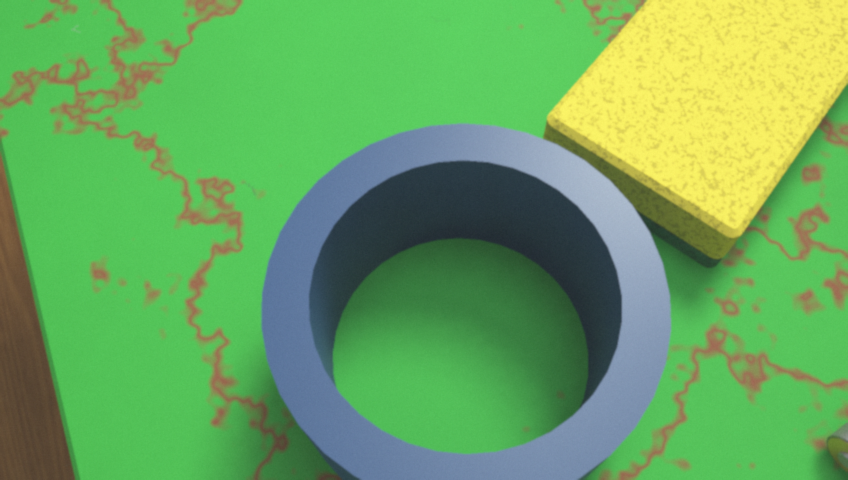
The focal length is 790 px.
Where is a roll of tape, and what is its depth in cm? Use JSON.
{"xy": [487, 205], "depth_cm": 23.0}
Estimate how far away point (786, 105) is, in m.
0.24
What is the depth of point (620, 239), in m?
0.20
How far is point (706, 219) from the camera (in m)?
0.23
